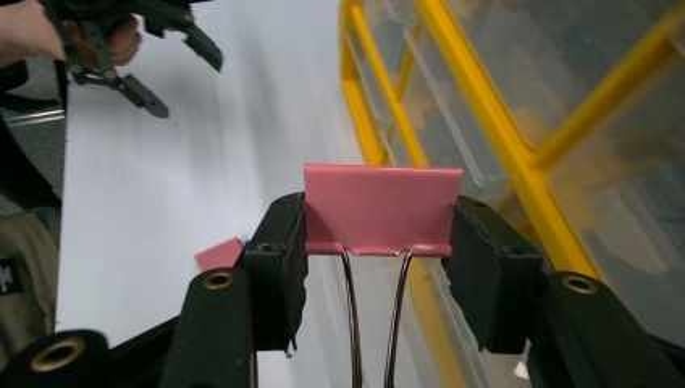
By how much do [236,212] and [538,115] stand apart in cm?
29.7

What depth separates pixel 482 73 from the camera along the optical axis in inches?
6.53

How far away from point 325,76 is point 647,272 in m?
0.403

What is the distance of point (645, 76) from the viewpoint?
98 millimetres

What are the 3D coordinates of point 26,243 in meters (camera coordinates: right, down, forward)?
(-0.384, 0.060, 0.425)

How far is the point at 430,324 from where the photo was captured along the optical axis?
0.301 meters

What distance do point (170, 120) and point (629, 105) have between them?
42.6 cm

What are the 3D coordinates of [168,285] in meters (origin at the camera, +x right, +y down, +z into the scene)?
(-0.163, 0.086, 0.327)

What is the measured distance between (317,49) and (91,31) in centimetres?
26.6

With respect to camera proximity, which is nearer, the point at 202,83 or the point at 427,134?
the point at 427,134

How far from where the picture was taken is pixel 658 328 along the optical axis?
0.107 m

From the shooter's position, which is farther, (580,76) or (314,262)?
(314,262)

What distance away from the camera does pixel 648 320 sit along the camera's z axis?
10.9cm

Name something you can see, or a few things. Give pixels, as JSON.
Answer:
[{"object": "pink binder clip", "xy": [382, 209]}]

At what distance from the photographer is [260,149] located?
399 millimetres

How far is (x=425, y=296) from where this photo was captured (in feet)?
1.005

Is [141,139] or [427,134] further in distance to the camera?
[141,139]

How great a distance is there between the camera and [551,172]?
0.134 m
